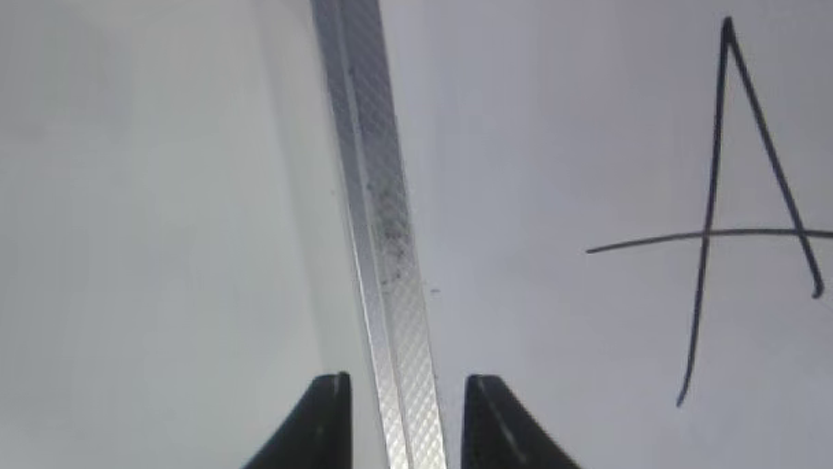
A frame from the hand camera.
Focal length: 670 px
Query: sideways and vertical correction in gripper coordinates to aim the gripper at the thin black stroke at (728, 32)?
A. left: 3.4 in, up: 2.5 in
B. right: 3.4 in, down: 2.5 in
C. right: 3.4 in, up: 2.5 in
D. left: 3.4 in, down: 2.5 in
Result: C
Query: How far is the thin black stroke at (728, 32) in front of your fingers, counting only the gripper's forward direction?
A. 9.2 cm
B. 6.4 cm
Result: A
